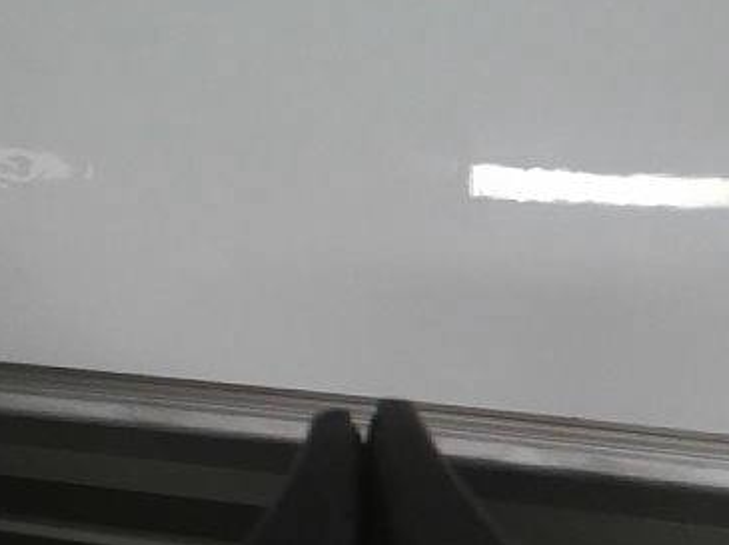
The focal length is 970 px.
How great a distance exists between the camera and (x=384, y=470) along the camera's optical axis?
3.84 inches

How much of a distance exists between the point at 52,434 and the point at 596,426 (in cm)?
20.5

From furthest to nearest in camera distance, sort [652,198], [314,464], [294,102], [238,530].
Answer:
[238,530] → [294,102] → [652,198] → [314,464]

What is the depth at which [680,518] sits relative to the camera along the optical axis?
33.6 centimetres

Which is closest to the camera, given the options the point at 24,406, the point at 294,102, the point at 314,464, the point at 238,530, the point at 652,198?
the point at 314,464

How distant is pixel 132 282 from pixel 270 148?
0.074m

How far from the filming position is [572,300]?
0.330 meters

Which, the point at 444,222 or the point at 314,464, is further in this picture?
the point at 444,222

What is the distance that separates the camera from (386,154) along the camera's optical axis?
1.121ft

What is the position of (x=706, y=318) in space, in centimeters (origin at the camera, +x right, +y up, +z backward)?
(11.1, -1.5, -32.0)

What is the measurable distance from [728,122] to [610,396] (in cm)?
9.7

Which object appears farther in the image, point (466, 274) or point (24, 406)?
point (24, 406)

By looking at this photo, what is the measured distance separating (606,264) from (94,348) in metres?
0.191

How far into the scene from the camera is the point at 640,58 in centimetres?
31.8

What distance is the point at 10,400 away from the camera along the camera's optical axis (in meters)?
0.379

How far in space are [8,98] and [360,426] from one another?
187mm

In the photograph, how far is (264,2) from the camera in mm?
349

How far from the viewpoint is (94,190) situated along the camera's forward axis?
370 millimetres

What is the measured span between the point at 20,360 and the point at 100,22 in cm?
13.3

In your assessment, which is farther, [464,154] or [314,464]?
[464,154]

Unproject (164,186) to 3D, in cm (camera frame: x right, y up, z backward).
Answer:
(-7.4, 3.2, -36.3)

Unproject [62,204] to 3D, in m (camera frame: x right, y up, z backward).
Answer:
(-0.115, 0.026, -0.374)

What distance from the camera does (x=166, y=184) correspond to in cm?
36.3
